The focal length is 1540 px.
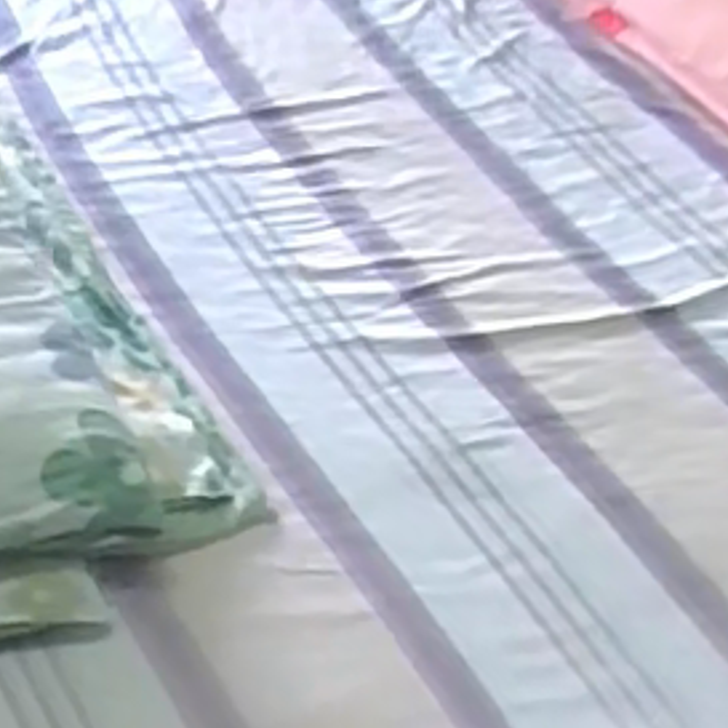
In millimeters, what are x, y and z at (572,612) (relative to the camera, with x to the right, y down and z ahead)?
(184, 220, 1378)

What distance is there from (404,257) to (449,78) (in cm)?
33.7

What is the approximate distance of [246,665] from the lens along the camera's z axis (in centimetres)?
129.8

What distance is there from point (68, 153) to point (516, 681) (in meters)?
0.863

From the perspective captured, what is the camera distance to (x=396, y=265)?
1680 mm

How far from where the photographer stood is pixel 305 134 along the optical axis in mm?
1829

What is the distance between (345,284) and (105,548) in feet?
1.486

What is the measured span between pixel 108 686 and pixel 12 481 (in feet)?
0.624

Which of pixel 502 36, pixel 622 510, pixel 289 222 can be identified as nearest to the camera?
pixel 622 510

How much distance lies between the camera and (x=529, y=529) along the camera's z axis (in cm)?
144.0

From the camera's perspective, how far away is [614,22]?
1977 millimetres

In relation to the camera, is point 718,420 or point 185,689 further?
point 718,420

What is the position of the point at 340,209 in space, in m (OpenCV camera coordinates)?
(-0.028, -0.172, 1.745)

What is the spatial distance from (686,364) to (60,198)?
694mm

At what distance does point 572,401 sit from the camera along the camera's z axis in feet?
5.072

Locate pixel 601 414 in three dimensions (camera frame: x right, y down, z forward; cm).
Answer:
(23.1, 5.0, 153.7)

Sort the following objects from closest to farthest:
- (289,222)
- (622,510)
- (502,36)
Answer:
(622,510), (289,222), (502,36)

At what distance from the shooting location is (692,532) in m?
1.425

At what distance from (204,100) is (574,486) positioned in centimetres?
71.7

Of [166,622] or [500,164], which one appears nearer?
[166,622]

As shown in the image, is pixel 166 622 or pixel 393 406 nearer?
pixel 166 622

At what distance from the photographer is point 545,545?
56.28 inches

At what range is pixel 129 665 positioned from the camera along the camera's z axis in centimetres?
128.4
